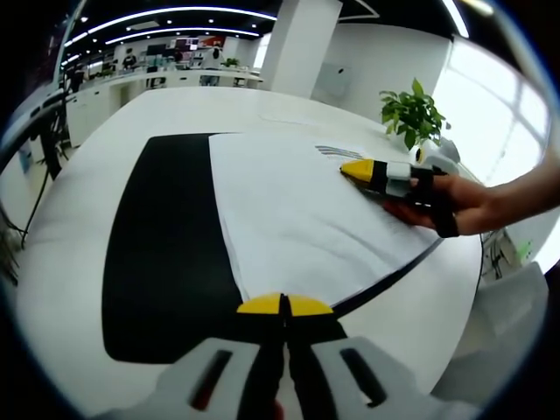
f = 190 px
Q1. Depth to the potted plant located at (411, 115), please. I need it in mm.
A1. 612 mm

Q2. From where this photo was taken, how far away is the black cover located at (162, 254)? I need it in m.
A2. 0.120 m

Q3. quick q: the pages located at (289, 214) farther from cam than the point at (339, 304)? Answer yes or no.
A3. yes

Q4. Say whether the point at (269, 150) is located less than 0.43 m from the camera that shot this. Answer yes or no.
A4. yes

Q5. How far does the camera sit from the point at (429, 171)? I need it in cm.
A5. 17.8 cm

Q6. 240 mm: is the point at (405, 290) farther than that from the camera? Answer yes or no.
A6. no

